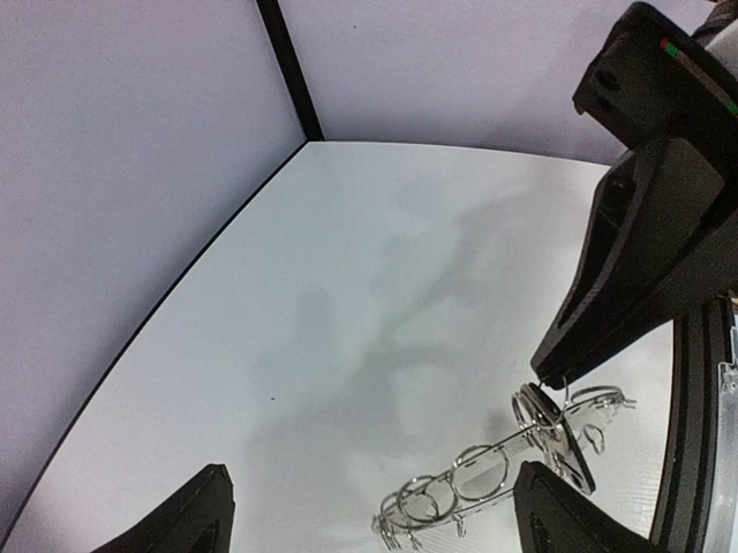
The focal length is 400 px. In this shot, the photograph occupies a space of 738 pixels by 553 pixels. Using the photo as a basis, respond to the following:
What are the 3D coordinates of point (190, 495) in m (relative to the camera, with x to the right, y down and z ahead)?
(-0.037, 0.048, 0.073)

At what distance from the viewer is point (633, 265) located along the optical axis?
8.3 cm

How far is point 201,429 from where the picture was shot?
41.9 cm

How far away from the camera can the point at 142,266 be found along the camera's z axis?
0.58m

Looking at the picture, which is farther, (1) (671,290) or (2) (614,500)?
(2) (614,500)

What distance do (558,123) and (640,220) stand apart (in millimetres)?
643

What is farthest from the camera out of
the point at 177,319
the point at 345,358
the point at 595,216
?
the point at 177,319

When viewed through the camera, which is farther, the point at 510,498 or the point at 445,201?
the point at 445,201

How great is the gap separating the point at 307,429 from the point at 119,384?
0.32 m

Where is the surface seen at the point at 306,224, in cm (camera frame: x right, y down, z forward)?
(-8.7, -8.7, 63.1)

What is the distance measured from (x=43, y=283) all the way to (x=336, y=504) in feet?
1.58

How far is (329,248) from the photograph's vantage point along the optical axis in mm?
574

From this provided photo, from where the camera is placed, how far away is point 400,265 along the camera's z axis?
0.51 meters

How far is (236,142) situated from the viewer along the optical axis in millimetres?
702

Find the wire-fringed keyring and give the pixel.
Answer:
(495, 466)

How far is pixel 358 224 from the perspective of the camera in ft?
1.96

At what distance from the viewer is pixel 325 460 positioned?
36.2 cm

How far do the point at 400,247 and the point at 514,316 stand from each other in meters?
0.19
